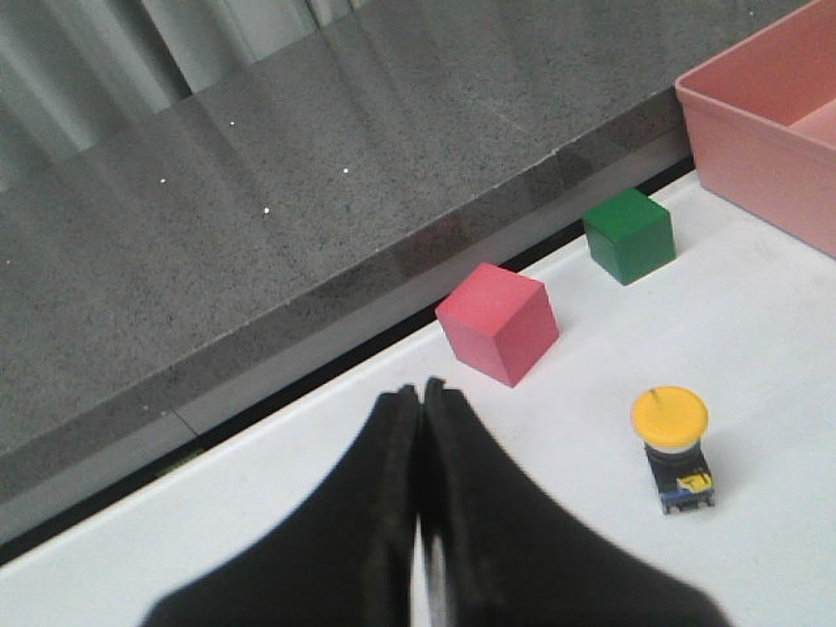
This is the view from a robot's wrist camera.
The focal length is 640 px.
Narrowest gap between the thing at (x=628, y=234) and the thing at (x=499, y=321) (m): 0.06
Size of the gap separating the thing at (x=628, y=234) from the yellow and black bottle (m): 0.16
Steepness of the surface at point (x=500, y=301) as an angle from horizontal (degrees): 2
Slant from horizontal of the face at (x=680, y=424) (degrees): 4
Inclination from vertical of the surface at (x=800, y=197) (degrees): 6
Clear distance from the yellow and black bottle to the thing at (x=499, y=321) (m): 0.12
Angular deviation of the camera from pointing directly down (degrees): 49
